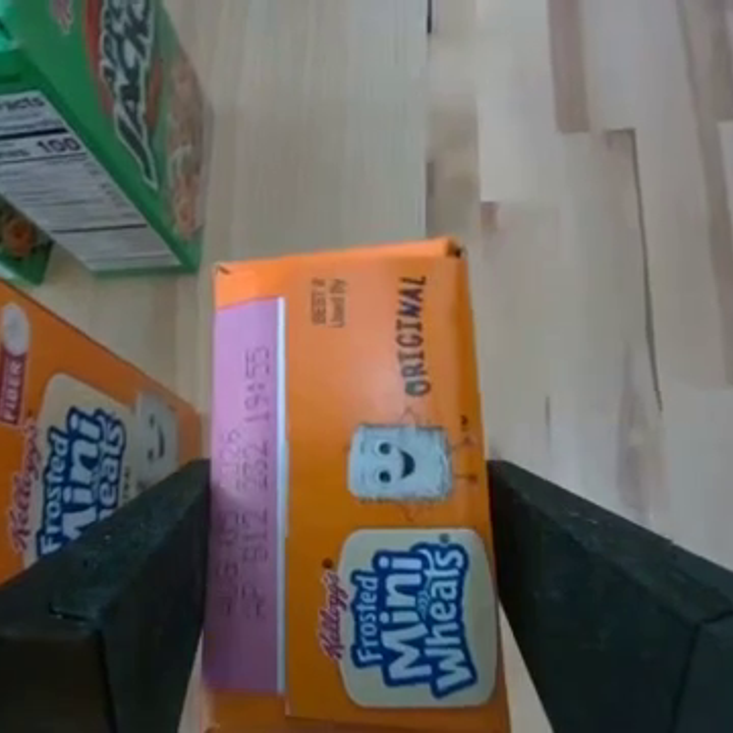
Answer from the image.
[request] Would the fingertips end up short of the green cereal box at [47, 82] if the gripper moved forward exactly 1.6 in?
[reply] Yes.
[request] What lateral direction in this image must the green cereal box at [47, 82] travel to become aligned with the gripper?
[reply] Right.
